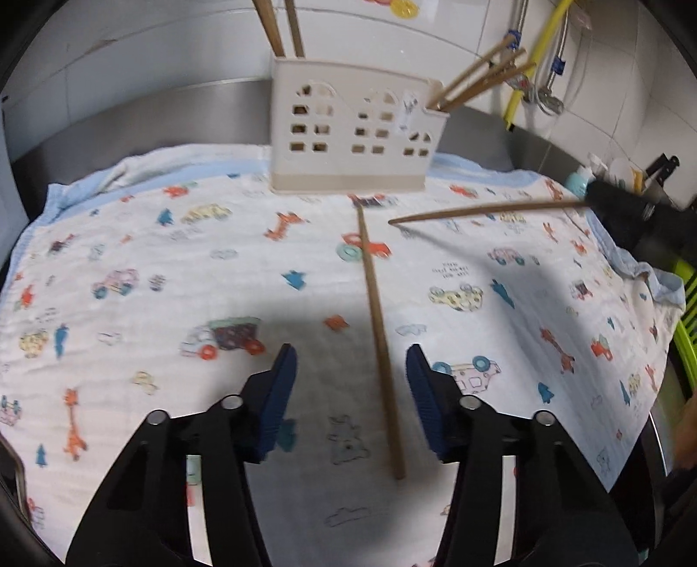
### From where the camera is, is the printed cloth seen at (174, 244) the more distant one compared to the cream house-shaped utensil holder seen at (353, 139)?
No.

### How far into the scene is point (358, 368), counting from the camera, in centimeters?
15.1 cm, roughly.

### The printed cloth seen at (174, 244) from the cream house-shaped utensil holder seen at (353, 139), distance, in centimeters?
It comes to 19.3 cm.

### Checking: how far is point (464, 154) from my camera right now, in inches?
17.2 in, roughly.

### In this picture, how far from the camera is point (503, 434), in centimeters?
Around 6.2 cm.

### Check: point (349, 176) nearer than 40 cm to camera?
Yes.

